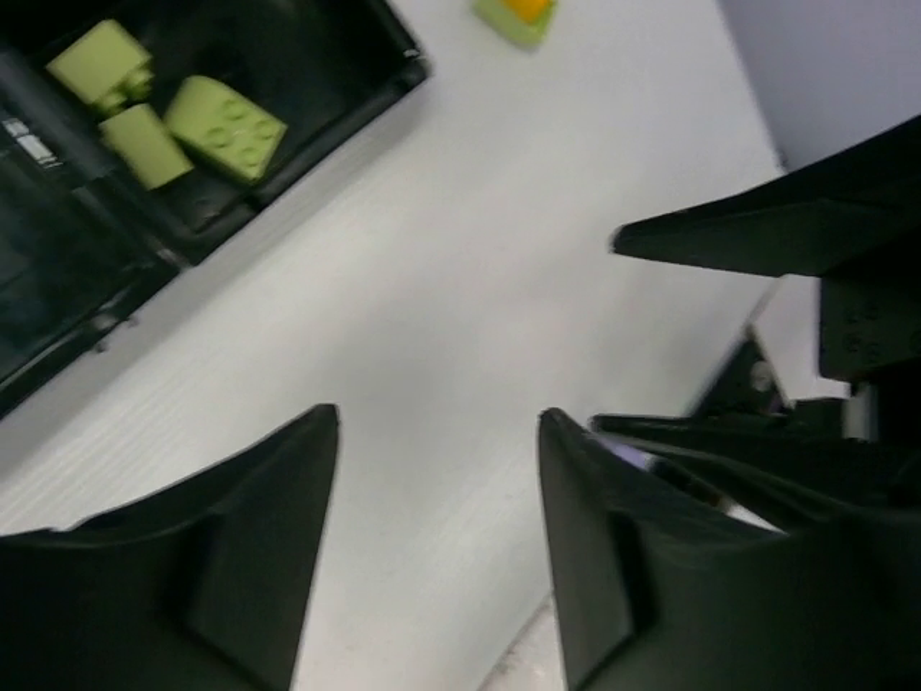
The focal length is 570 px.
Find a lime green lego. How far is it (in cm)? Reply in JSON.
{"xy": [222, 125], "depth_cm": 26.3}
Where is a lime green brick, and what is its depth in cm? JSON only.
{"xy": [135, 133], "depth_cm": 23.6}
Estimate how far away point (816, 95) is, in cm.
53.1
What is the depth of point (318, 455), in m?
0.13
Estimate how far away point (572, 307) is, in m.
0.42
